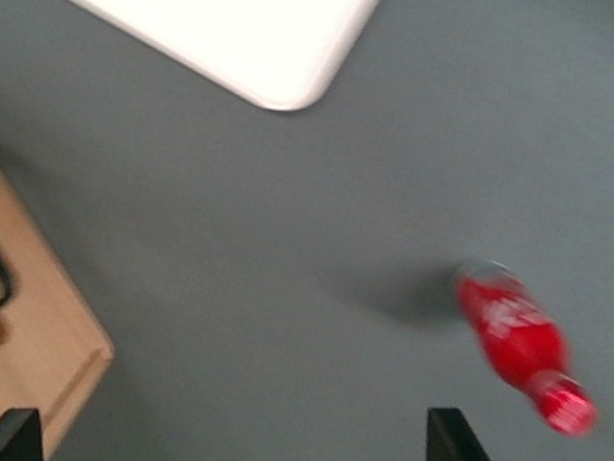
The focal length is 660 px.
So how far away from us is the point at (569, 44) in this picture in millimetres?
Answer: 511
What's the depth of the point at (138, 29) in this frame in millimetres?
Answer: 504
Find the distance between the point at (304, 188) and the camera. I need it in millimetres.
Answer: 544
